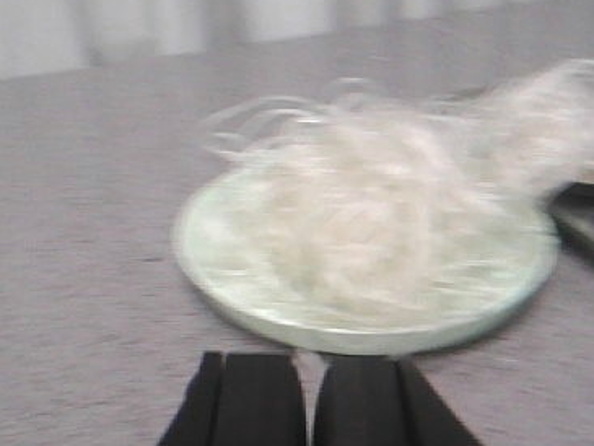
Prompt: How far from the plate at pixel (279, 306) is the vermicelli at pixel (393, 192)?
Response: 2.8 inches

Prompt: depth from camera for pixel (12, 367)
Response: 13.7 inches

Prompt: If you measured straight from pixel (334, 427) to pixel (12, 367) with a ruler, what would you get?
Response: 11.2 inches

